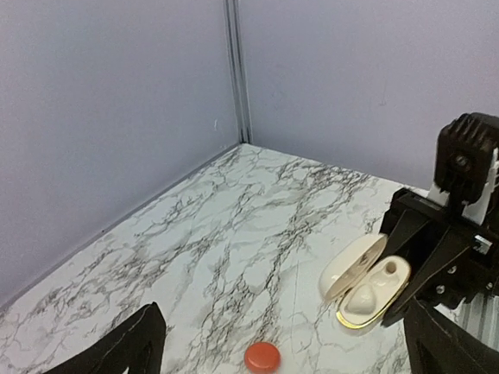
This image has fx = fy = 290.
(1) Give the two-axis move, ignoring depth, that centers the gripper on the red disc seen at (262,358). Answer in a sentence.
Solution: The planar move that aligns the end effector with the red disc seen at (262,358) is 27mm left and 273mm down.
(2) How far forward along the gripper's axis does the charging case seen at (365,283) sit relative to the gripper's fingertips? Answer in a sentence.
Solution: Along where the gripper points, the separation between its tips and the charging case seen at (365,283) is 51mm.
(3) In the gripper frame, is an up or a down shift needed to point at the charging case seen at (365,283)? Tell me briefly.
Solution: Shift down.
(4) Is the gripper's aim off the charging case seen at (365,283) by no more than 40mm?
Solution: No
